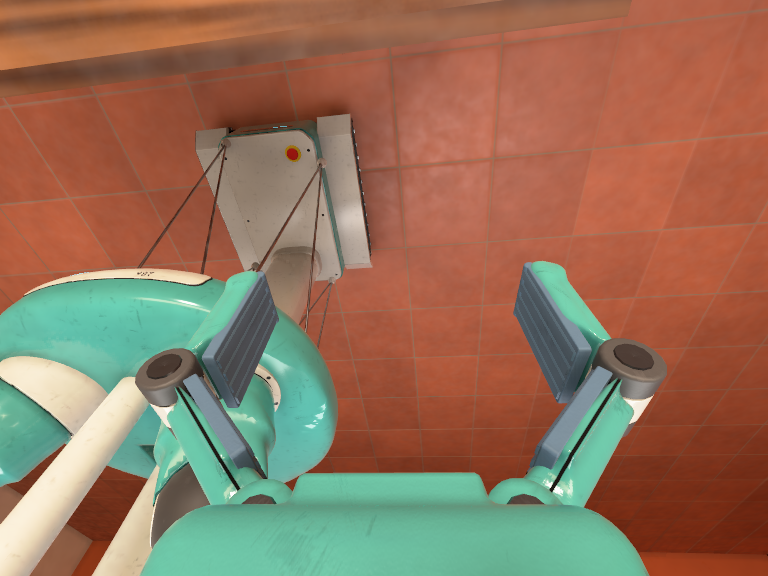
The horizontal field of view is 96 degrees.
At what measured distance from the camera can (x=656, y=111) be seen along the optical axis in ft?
3.603

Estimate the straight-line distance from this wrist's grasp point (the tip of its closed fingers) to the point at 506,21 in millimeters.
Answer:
330

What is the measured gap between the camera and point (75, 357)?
1.590 ft

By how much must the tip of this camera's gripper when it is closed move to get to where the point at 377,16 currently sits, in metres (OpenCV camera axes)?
(-0.010, -0.257, 0.188)

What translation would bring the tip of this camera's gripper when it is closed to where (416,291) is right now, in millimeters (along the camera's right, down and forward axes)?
(144, 15, 1425)

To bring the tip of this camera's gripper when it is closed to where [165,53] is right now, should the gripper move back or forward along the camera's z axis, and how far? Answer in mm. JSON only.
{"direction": "forward", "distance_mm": 214}

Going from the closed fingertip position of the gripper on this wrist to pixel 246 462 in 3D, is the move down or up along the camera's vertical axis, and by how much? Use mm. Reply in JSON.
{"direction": "down", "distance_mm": 37}

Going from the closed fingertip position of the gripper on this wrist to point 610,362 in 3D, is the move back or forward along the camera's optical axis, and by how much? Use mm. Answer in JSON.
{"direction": "back", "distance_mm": 50}

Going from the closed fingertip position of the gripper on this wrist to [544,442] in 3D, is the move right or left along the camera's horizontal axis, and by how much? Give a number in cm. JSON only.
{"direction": "right", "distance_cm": 3.0}

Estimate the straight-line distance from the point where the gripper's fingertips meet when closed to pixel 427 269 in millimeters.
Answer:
1368

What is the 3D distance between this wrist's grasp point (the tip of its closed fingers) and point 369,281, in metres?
1.408

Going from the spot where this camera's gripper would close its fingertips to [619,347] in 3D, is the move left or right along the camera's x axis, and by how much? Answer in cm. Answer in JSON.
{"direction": "right", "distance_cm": 5.7}

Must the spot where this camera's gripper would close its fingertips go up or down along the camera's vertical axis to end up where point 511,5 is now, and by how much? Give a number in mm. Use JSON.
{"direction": "up", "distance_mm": 259}

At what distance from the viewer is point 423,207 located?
1.326m

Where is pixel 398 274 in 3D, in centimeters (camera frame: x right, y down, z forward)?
(6.4, -5.9, 151.2)

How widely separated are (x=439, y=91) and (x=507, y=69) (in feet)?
0.688

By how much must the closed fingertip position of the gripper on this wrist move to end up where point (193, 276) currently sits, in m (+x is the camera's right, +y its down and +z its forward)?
(-0.266, -0.017, 0.339)

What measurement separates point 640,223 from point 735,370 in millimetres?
1129

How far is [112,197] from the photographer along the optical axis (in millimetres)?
1367

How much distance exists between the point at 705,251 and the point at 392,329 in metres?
1.330
